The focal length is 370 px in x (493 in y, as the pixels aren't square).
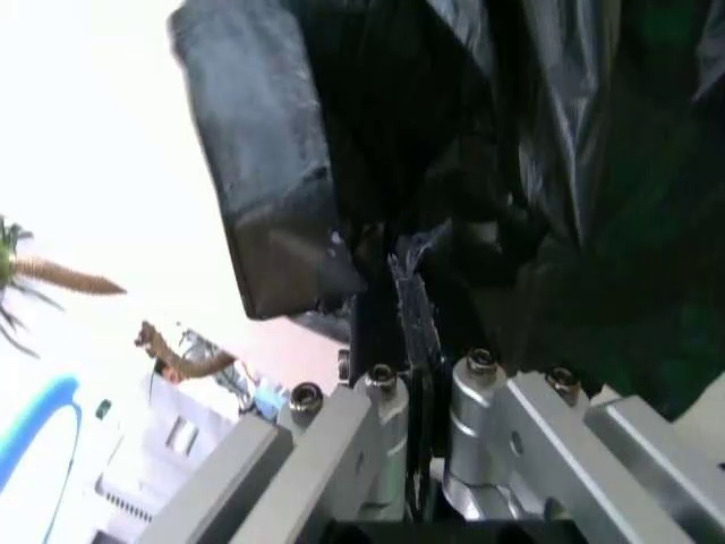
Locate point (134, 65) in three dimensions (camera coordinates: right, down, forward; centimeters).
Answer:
(-24.5, -17.1, 39.6)

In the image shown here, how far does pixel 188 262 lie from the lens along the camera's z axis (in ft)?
1.852

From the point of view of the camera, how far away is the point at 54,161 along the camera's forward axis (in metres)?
0.515

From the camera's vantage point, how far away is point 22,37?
41.7cm

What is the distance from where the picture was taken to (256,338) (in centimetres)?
62.7

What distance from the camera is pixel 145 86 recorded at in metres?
0.408

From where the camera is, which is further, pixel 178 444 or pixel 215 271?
pixel 178 444

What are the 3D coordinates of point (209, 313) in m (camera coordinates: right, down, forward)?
(-0.257, 0.050, 0.627)

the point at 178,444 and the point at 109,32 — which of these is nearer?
the point at 109,32

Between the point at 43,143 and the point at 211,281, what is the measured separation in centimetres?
26.1

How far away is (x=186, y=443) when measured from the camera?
3.734 ft

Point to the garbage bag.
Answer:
(459, 181)

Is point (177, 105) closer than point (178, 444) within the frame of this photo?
Yes

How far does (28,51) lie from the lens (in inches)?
16.69

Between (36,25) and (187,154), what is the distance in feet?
0.596

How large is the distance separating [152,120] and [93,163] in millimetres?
141

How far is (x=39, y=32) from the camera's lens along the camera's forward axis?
40.6cm

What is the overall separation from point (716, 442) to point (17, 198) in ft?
3.432
